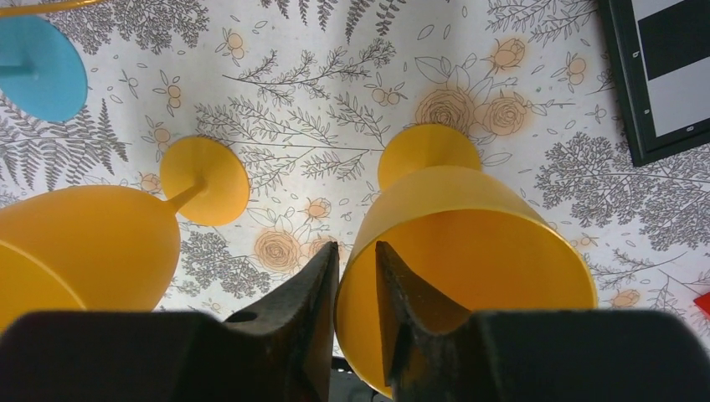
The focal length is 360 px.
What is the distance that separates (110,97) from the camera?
271mm

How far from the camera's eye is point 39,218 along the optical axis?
0.14 metres

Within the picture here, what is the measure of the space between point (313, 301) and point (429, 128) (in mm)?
194

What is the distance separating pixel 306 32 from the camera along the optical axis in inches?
9.46

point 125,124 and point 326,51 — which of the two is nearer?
point 326,51

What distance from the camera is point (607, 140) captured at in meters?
0.25

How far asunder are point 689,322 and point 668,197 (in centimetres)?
12.0

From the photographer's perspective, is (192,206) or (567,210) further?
(192,206)

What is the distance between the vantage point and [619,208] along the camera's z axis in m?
0.27

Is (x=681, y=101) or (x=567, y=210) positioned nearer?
(x=681, y=101)

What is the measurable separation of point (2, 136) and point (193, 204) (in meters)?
0.17

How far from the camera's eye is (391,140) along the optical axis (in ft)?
0.86

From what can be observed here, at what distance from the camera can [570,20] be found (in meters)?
0.22

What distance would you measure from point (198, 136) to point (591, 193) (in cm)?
29.6

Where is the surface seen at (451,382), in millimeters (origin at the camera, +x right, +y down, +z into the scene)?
(11, 20, 41)

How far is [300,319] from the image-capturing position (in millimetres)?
76

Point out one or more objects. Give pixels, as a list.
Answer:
- yellow wine glass (469, 225)

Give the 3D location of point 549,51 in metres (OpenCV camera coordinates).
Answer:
(0.123, -0.098, 0.230)
